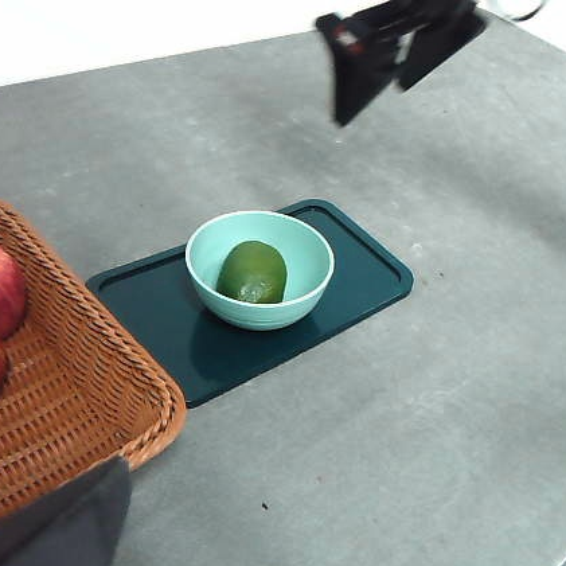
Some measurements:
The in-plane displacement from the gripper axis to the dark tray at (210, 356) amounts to 11.9 centimeters to the left and 12.7 centimeters down.
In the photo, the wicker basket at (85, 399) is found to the left of the gripper.
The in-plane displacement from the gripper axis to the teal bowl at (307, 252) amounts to 4.5 centimeters to the left and 5.8 centimeters down.
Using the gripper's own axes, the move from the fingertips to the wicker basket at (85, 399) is 19.6 centimeters to the left, 13.5 centimeters down and 28.8 centimeters forward.
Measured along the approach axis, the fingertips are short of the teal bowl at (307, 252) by 42.0 centimeters.
